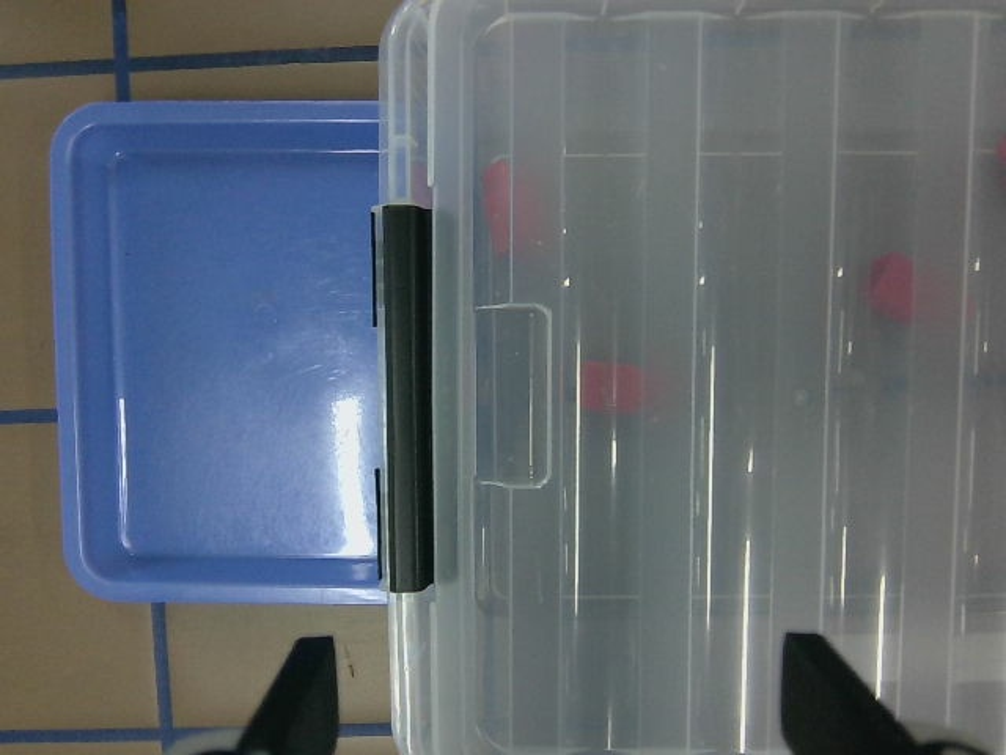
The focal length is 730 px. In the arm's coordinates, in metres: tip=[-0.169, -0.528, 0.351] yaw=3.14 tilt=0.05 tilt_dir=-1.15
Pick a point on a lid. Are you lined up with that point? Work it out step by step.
Lid: pixel (217, 342)
Going straight down, the gripper lands at: (535, 431)
Error right in the picture ≈ -0.222 m
Error up in the picture ≈ 0.065 m
Picture right, in the arm's axes = (cos(yaw), sin(yaw)) = (cos(3.14), sin(3.14)) = (-1.000, 0.002)
Picture up, in the arm's axes = (-sin(yaw), cos(yaw)) = (-0.002, -1.000)
Move = error right × picture right + error up × picture up = -0.222 × (-1.000, 0.002) + 0.065 × (-0.002, -1.000) = (0.222, -0.065) m
New position = tip + move = (-0.169, -0.528) + (0.222, -0.065) = (0.053, -0.593) m
Length of the move = √(0.222² + (-0.065)²) = 0.231 m
Lined up (within 0.02 m)? 0.231 ≥ 0.02, so no
